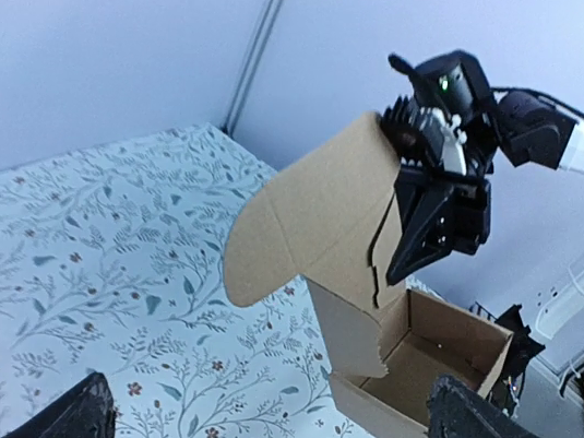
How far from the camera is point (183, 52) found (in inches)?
26.20

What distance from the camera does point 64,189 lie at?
516 millimetres

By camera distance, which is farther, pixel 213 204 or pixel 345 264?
pixel 213 204

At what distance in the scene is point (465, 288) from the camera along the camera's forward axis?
0.75 meters

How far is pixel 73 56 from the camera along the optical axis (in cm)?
47.5

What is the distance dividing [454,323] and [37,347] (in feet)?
1.37

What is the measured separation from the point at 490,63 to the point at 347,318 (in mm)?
605

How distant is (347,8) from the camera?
68.4 cm

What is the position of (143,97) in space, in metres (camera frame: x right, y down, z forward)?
(-0.287, -0.236, 0.658)

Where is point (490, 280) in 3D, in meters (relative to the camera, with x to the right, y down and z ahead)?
(0.424, 0.131, 0.712)

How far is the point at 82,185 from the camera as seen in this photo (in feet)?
1.78

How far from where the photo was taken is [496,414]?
0.231 feet

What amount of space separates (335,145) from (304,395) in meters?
0.34

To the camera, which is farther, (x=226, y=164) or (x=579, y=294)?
(x=226, y=164)

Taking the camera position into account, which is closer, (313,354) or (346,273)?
(346,273)

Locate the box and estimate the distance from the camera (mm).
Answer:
(436, 357), 299 mm

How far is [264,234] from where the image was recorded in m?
0.19

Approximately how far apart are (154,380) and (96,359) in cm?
6.9
